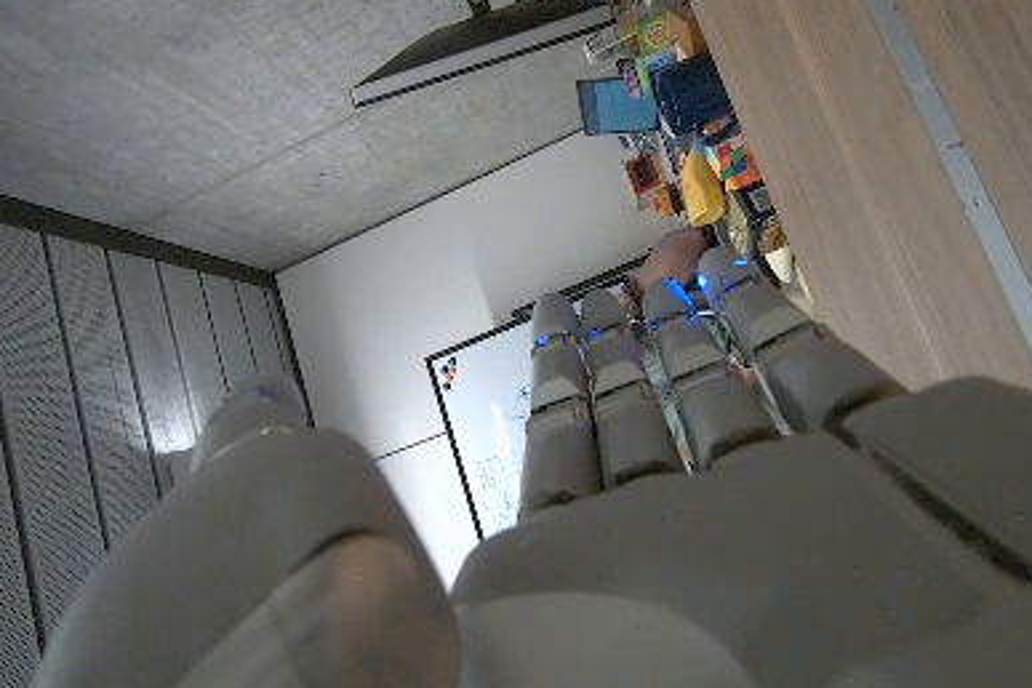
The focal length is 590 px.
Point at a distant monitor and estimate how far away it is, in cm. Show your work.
Position in the image: (505, 36)
Opposite edges: (362, 80), (603, 3)
Span in pixels = sqrt((603 - 362)^2 + (80 - 3)^2) = 253 px
Real span ≈ 35.0 cm
Distance from the camera = focal length * real span / span in pixels = 590 * 35.0 / 253 = 81.6 cm
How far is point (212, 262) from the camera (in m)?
2.33
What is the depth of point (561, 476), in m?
0.10
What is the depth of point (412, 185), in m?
2.38
